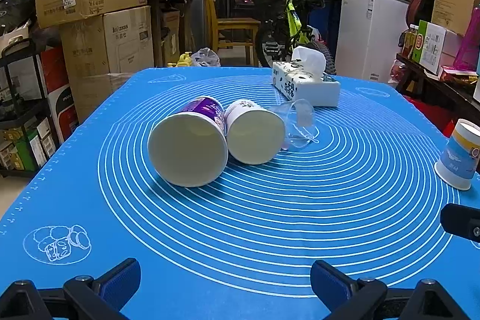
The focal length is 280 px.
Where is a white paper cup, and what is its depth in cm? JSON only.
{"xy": [188, 152], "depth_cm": 27.3}
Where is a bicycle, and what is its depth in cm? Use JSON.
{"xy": [282, 11], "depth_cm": 137.7}
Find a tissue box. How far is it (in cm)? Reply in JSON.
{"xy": [296, 84], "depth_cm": 44.0}
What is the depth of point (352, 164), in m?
0.336
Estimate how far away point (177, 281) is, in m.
0.210
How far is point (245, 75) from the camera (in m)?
0.609
